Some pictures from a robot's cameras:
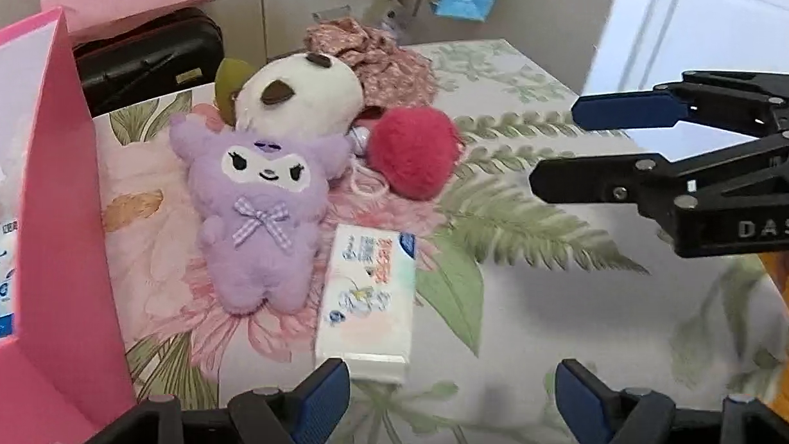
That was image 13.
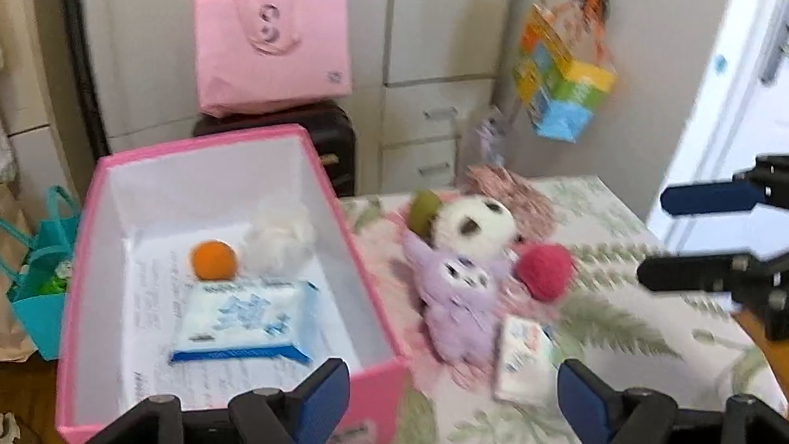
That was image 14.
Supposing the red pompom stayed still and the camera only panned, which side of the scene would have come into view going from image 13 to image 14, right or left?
Left
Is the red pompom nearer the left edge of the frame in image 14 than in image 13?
No
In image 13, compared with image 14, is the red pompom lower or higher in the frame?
Higher
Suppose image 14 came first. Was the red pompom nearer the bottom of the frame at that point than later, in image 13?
Yes
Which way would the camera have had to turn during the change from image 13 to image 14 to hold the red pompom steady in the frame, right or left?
Right
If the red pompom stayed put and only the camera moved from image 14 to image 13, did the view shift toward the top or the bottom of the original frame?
The bottom
